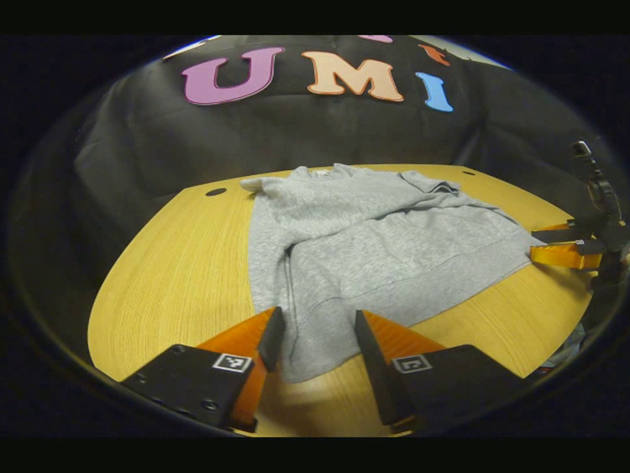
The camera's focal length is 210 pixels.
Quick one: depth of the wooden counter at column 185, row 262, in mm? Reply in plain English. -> About 232 millimetres.
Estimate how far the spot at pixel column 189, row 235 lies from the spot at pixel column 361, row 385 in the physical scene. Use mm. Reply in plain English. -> Approximately 326 millimetres.
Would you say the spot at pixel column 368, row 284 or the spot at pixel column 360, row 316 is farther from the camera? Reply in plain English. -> It's the spot at pixel column 368, row 284.
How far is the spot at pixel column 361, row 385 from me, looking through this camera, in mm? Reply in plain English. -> The spot at pixel column 361, row 385 sits about 99 millimetres away.
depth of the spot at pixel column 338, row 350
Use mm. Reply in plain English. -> Its depth is about 120 millimetres.
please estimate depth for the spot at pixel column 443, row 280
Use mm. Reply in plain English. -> Roughly 169 millimetres.
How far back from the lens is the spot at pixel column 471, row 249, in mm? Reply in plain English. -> 199 millimetres.
